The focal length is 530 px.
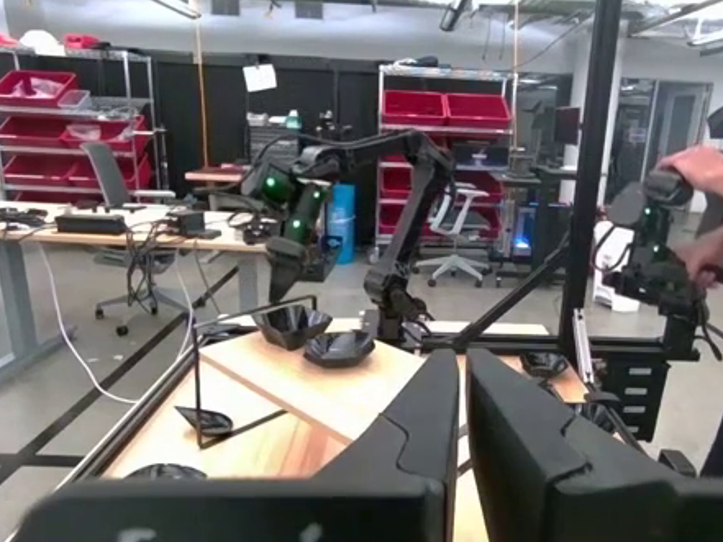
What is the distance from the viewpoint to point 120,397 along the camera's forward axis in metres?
2.532

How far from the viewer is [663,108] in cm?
469.6

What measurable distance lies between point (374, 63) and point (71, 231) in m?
3.120

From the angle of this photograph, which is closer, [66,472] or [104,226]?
[66,472]

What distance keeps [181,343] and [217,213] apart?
913mm

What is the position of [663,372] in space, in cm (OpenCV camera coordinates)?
(61.8, 20.8, 102.0)

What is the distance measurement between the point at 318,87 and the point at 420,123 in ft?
3.169

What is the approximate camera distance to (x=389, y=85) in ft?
15.017

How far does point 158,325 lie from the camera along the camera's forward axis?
3.290m

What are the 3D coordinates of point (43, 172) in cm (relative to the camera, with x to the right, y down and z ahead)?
(-257.2, -79.8, 460.7)

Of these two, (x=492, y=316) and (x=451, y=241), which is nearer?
(x=492, y=316)

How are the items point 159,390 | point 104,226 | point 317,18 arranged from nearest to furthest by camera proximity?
point 159,390 → point 104,226 → point 317,18

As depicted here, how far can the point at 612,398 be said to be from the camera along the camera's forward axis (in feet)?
2.786

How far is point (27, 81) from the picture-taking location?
460.2cm

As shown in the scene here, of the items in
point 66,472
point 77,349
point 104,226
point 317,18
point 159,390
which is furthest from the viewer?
point 317,18

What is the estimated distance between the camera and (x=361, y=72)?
4.599 meters

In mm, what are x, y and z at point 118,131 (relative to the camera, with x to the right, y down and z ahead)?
(-1963, -1136, 4572)

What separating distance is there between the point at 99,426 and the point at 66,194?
8.942ft

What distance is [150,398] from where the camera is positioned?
0.848 m

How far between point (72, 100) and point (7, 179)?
816 mm

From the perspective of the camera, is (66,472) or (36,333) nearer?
(66,472)

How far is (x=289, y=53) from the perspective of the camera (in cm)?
476.7

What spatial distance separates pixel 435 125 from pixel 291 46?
1.478 metres
